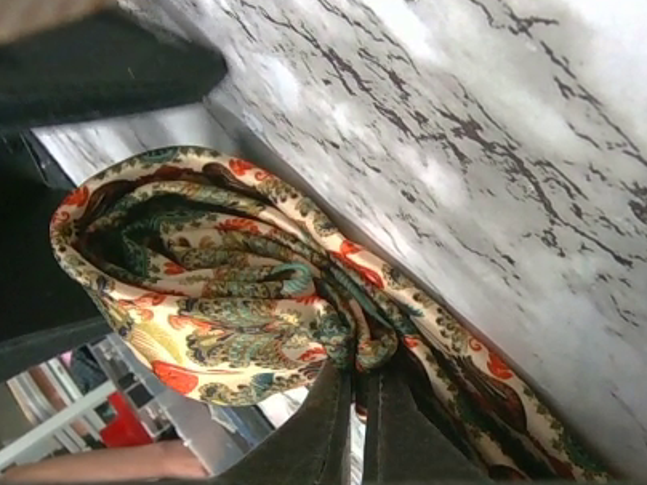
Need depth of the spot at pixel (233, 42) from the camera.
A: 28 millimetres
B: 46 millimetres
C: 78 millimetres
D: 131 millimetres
D
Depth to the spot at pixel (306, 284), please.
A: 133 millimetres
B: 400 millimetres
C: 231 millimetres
A
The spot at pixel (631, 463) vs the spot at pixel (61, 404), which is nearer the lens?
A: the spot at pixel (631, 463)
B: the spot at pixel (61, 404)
A
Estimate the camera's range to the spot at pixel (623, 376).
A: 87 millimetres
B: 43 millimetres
A
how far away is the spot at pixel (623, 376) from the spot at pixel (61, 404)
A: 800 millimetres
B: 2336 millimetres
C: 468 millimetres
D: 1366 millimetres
B
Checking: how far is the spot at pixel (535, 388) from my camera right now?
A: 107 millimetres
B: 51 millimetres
A
